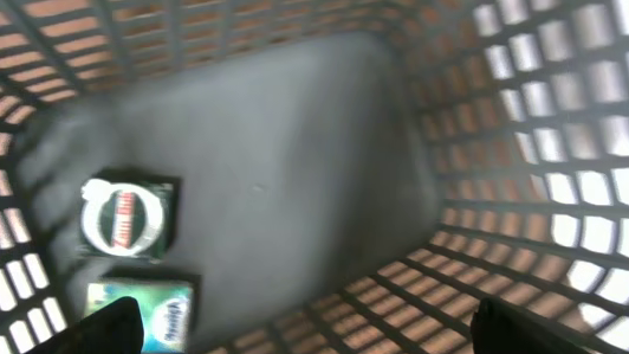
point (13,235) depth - 10.2 inches
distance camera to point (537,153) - 11.8 inches
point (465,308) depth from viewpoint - 11.0 inches
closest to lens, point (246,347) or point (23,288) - point (23,288)
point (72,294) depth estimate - 11.6 inches
